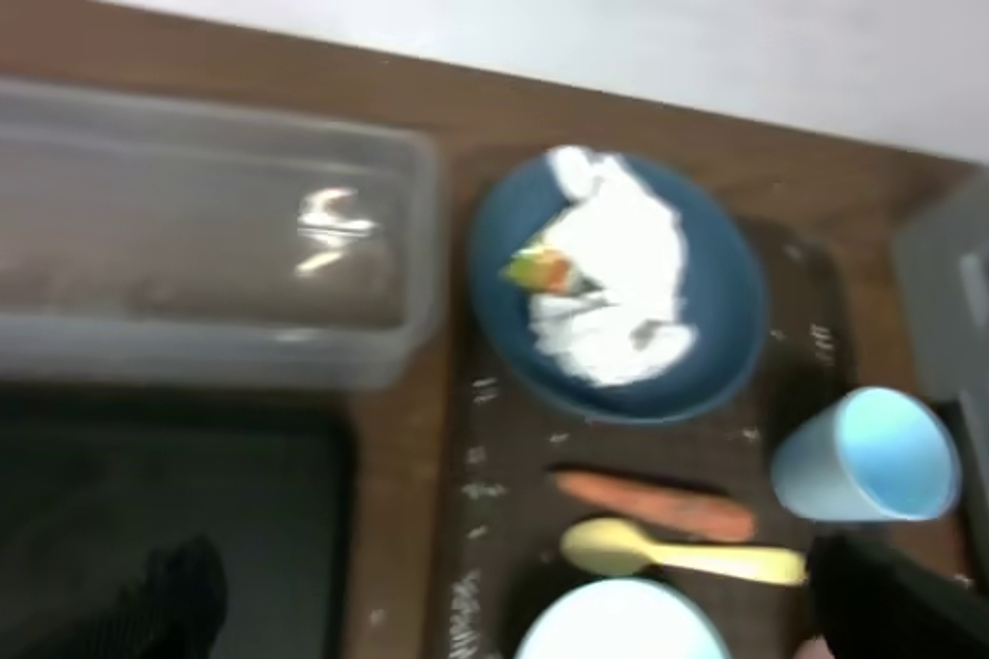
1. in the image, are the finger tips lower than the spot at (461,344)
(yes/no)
Yes.
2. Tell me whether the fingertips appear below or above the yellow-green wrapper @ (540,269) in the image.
In the image, the fingertips are below the yellow-green wrapper @ (540,269).
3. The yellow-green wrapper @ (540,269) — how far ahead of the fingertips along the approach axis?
0.325 metres or so.
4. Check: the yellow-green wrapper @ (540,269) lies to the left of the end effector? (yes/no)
No
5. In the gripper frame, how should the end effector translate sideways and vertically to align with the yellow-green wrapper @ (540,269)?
Go 0.016 metres to the right and 0.066 metres down.
